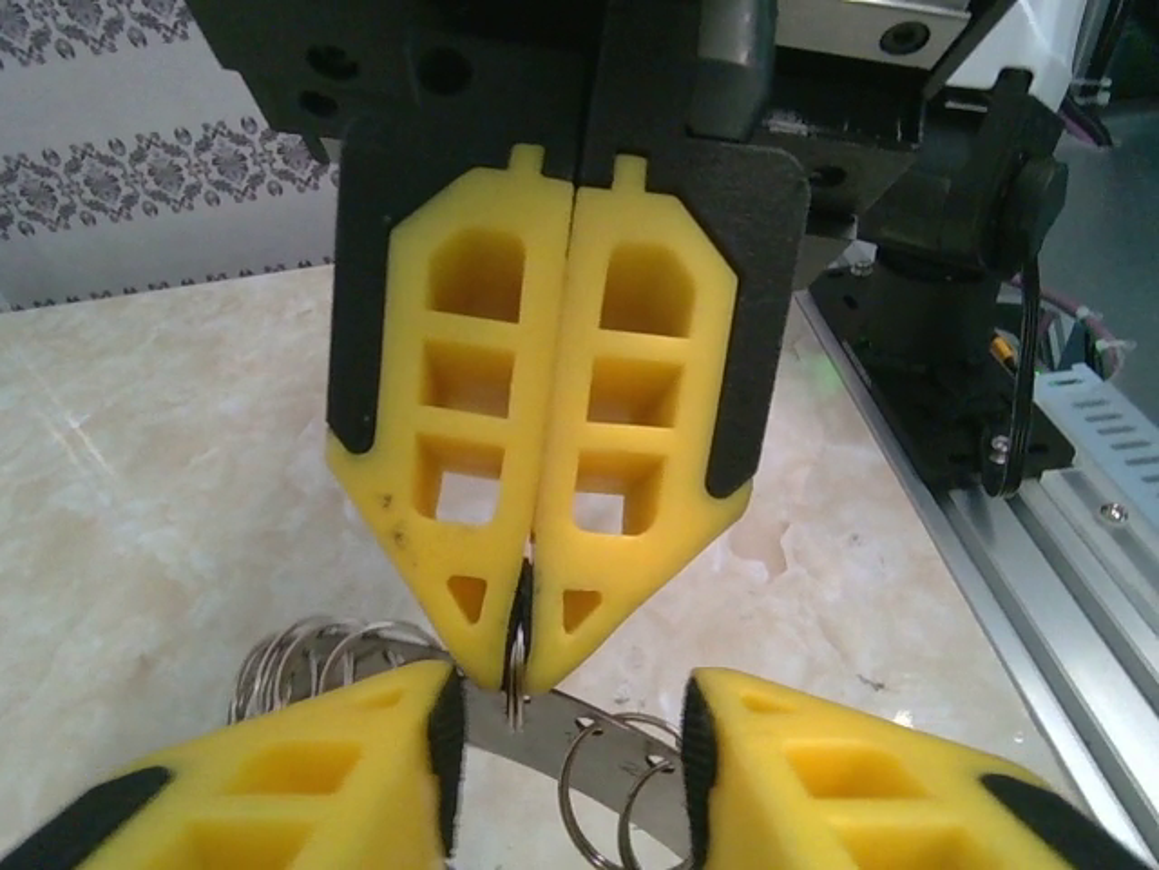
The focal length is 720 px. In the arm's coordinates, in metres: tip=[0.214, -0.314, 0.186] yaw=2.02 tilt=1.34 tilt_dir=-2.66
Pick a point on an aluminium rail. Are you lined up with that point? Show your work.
Aluminium rail: pixel (1069, 546)
Where the gripper would land, going straight down: (573, 701)
Error right in the picture ≈ 0.190 m
Error up in the picture ≈ 0.154 m
Picture right, in the arm's axes = (cos(yaw), sin(yaw)) = (cos(2.02), sin(2.02)) = (-0.434, 0.901)
Picture up, in the arm's axes = (-sin(yaw), cos(yaw)) = (-0.901, -0.434)
Move = error right × picture right + error up × picture up = 0.190 × (-0.434, 0.901) + 0.154 × (-0.901, -0.434) = (-0.221, 0.104) m
New position = tip + move = (0.214, -0.314) + (-0.221, 0.104) = (-0.007, -0.210) m
Distance to move = √((-0.221)² + 0.104²) = 0.244 m
Lined up (within 0.02 m)? 0.244 ≥ 0.02, so no
